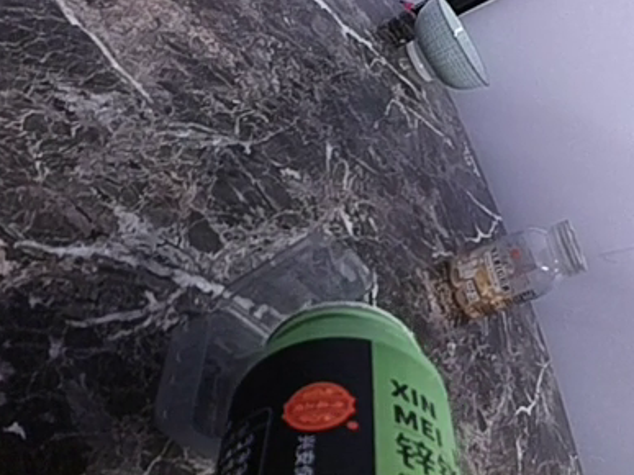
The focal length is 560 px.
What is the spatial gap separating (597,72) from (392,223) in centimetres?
47.5

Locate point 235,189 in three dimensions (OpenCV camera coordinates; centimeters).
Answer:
(-3.3, -2.0, 22.7)

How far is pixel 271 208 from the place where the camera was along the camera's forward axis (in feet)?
0.801

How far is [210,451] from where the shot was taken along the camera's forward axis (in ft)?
0.528

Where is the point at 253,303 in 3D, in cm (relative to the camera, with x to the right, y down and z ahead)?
(-2.4, 2.5, 20.8)

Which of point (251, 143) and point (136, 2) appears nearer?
point (136, 2)

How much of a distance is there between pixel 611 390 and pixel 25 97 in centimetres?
69.4

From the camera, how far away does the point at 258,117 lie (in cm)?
26.7

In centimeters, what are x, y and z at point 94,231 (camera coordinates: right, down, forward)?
(-6.7, -0.2, 16.0)

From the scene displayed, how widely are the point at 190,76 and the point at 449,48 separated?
36.5cm

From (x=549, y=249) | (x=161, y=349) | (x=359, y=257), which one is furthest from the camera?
(x=549, y=249)

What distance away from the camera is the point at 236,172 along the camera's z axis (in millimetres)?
233

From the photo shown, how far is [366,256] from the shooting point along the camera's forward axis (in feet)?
0.992

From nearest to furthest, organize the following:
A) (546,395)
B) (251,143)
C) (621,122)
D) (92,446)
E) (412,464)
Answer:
(412,464), (92,446), (251,143), (546,395), (621,122)

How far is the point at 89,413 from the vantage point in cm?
13.4

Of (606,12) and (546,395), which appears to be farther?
(606,12)

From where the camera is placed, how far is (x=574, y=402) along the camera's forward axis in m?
0.644

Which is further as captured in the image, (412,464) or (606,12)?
(606,12)

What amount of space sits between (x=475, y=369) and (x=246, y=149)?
236 mm

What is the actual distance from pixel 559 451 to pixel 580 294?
0.734 ft

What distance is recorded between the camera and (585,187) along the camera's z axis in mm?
649

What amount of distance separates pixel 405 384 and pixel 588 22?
720mm

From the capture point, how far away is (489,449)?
345mm
